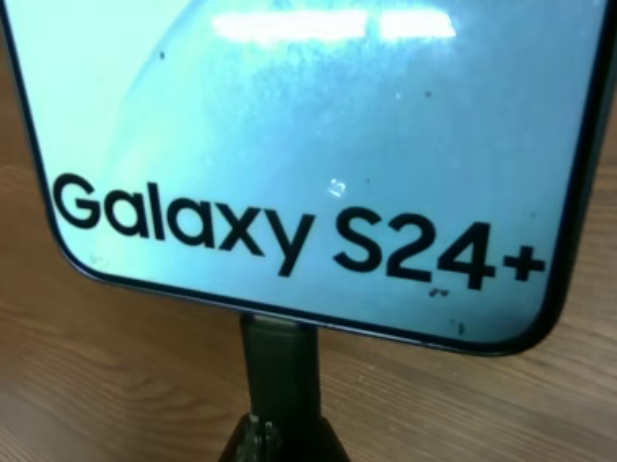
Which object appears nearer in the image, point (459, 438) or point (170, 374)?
point (459, 438)

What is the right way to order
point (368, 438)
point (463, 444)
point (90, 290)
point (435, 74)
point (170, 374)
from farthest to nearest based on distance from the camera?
point (90, 290), point (170, 374), point (368, 438), point (463, 444), point (435, 74)

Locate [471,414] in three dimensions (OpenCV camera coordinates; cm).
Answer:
(11.7, 13.2, 37.5)

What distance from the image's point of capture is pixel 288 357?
7.9 cm

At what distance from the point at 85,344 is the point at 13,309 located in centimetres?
12.9

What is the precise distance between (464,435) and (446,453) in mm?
18

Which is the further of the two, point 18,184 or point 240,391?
point 18,184

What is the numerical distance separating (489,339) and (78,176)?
2.32 inches

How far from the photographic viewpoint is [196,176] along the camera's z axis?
2.71 inches

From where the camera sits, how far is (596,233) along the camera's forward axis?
0.378 m

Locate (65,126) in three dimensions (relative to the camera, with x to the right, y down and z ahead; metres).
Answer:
(-0.033, -0.014, 0.071)

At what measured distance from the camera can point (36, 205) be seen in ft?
2.120

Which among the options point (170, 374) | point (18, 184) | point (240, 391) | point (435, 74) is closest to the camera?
point (435, 74)

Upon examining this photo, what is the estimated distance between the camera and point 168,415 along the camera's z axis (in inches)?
18.84

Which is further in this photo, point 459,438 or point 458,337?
point 459,438

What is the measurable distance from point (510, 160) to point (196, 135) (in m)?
0.037

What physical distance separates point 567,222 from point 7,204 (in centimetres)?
74.2

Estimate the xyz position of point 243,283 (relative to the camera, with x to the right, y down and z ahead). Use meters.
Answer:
(-0.009, 0.007, 0.073)

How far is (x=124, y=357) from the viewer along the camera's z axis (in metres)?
0.519

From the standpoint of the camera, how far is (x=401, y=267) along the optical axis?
0.064 meters

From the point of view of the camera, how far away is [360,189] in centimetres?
6.2

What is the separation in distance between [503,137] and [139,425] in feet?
1.664

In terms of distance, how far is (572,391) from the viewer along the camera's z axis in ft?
1.162
